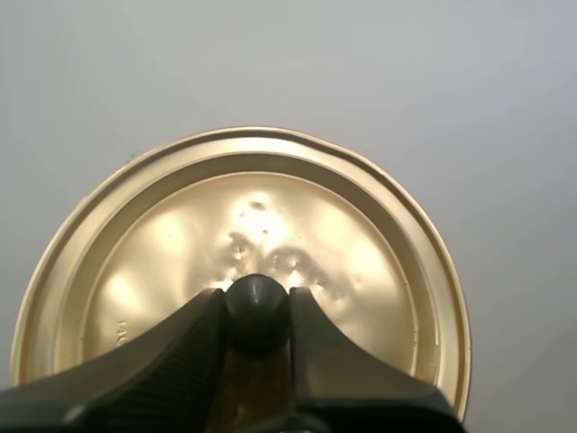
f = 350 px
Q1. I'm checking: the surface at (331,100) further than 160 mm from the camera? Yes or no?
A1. yes

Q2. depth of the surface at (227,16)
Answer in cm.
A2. 34.9

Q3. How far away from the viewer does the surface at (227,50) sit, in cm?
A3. 35.0

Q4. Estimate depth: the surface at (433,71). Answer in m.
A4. 0.356

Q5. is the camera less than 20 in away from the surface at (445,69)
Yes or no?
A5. yes

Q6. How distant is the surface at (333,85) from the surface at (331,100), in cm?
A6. 1.6

